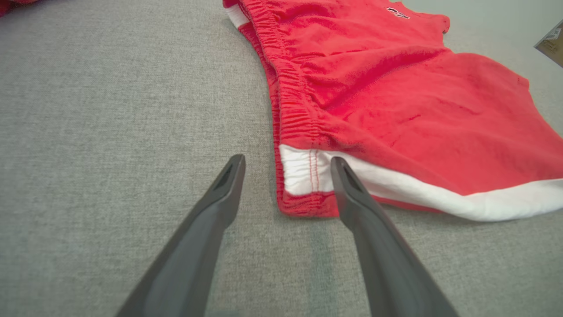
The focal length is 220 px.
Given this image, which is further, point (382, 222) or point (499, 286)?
point (499, 286)

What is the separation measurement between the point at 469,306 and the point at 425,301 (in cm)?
9.3

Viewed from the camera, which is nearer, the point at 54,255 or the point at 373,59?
the point at 54,255

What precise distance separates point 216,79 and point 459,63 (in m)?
0.230

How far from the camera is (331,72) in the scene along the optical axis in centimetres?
15.2

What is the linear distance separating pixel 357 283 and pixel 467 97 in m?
0.184

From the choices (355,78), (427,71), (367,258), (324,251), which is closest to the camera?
(367,258)

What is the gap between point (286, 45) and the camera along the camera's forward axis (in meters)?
0.161

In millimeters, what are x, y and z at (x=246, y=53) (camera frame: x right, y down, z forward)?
(-27, -78, 168)

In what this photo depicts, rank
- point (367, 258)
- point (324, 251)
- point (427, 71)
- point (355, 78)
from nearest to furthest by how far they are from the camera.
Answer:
1. point (367, 258)
2. point (324, 251)
3. point (355, 78)
4. point (427, 71)

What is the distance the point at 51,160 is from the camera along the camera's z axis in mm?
100

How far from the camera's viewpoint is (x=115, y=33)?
154mm

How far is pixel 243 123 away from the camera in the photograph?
13.2 cm

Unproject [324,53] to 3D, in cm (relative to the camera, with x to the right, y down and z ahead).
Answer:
(3.3, -7.5, 16.2)

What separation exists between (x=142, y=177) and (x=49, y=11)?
17.8cm

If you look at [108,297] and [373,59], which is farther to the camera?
[373,59]

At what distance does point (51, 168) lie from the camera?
98 millimetres

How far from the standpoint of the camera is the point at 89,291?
0.262 ft

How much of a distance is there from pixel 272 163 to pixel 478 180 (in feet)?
0.455

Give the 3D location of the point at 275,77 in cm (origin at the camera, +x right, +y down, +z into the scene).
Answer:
(-0.4, -5.2, 15.0)

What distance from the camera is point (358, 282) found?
0.104 meters

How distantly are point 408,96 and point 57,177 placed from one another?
22.3 cm

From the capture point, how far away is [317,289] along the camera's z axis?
98mm
